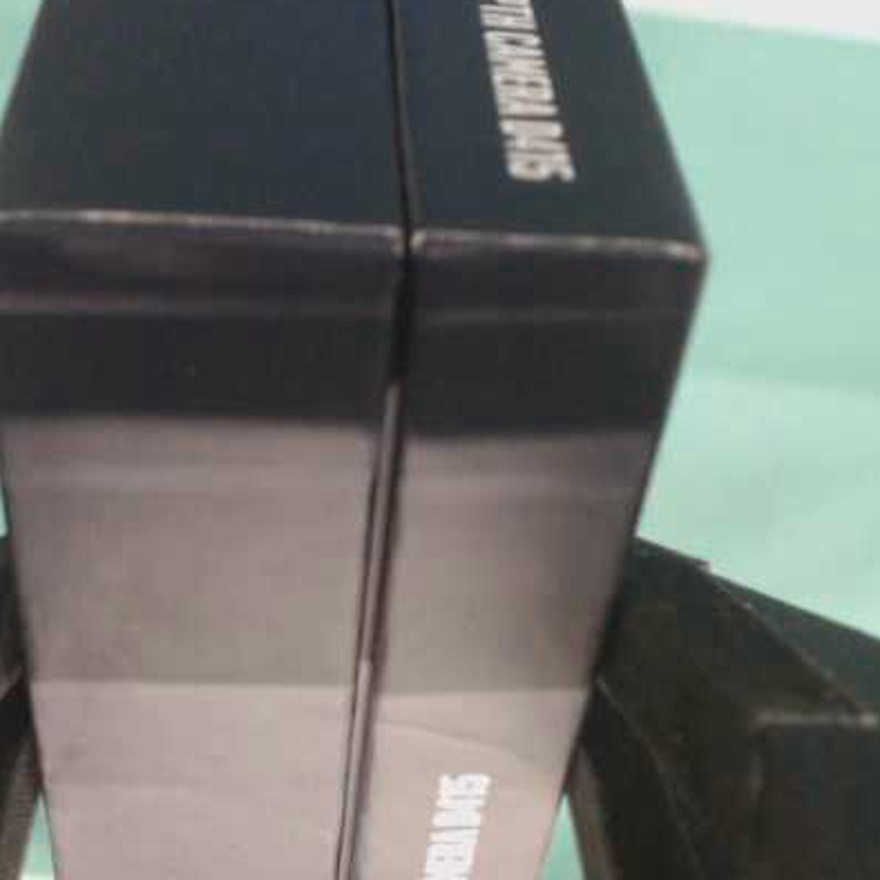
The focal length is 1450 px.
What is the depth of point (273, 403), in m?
0.11
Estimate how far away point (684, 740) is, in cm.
11.4
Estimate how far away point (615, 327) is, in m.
0.10
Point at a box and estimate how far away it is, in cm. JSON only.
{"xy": [333, 490], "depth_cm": 11.4}
